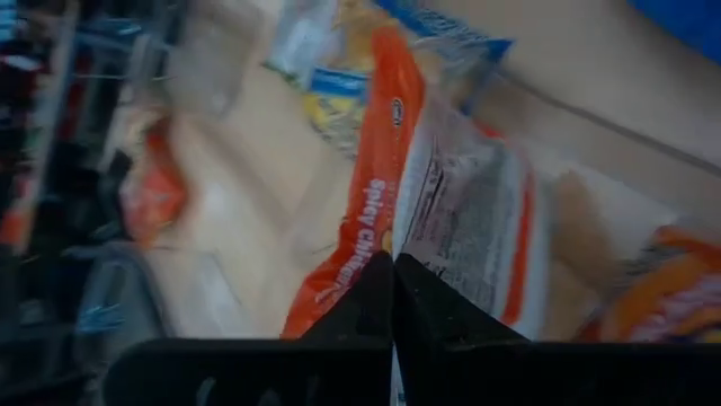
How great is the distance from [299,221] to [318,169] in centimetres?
5.3

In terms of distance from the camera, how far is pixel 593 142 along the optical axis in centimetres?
19.3

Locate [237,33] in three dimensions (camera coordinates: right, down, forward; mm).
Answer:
(-166, -229, 479)

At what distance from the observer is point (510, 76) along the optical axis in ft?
0.74

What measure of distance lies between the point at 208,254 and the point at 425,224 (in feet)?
1.34

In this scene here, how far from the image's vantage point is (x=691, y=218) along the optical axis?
0.16m

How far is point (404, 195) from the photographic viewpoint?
12.3cm

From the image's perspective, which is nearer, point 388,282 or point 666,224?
point 388,282

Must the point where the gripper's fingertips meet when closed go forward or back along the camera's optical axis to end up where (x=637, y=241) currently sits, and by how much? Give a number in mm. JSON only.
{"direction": "forward", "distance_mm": 66}

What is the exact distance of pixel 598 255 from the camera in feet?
0.61

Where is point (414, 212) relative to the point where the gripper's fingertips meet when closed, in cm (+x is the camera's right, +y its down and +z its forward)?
(0.7, -1.7, 1.4)

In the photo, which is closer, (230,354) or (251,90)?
(230,354)

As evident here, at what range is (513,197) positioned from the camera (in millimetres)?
176

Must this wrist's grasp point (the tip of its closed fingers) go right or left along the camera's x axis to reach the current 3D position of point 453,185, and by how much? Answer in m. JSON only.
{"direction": "right", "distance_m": 0.025}

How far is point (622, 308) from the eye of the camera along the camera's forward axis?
17.6 centimetres

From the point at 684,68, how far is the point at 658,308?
0.11 meters

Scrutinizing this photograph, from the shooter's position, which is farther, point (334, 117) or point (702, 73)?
point (334, 117)

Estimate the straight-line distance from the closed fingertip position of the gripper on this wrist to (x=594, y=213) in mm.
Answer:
137

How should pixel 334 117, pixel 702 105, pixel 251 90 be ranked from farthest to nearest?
pixel 251 90
pixel 334 117
pixel 702 105

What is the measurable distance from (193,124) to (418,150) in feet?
1.66

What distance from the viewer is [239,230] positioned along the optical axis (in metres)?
0.42

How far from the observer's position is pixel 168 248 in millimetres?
556

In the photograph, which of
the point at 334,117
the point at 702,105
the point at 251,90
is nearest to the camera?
the point at 702,105

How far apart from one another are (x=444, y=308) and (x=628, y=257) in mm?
157

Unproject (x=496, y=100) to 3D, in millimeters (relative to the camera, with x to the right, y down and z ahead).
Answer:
(85, -67, 232)

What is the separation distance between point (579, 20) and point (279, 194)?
28.6cm

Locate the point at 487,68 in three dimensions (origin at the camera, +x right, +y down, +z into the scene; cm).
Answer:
(7.5, -8.3, 21.9)
